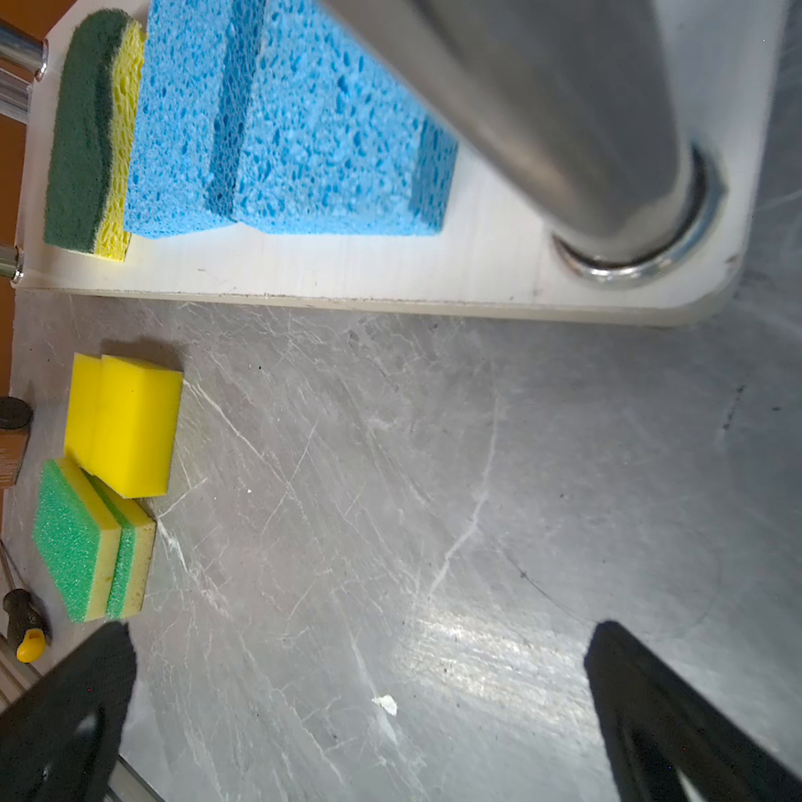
[INFO] Tool tip up/down in camera frame to the metal post at (543, 79): Up.
[INFO] the light blue sponge at (347, 160) fingertip range: 0.111 metres.
[INFO] remaining stroke from fingertips to the green sponge at (75, 527): 0.187 metres.
[INFO] the metal post at (543, 79) left or right of hand: Right.
[INFO] the green sponge at (75, 527) left or right of hand: Left.
